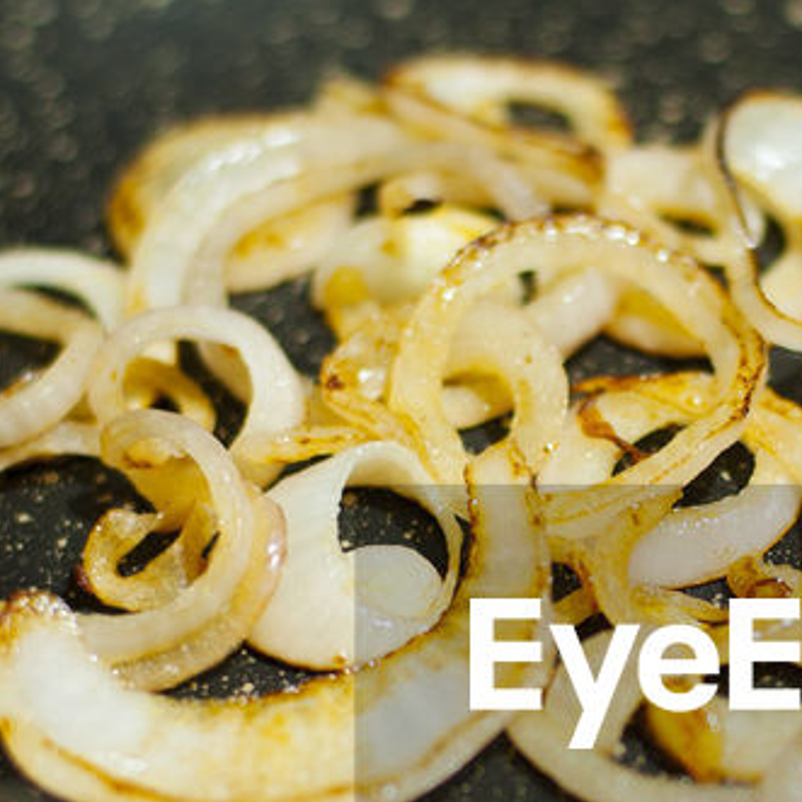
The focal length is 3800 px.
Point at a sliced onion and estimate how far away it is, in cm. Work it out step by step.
Pixel: (275, 732)
Edge pixels: (20, 764), (541, 589)
Size in the image = √((541 − 20)² + (764 − 589)²) = 550 px
Physical size ≈ 5.0 cm
Distance = focal length × physical size / size in the image = 3800 × 5.0 / 550 = 34.5 cm
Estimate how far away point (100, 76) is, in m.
0.432
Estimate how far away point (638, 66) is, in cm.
43.3
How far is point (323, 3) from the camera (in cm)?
44.3
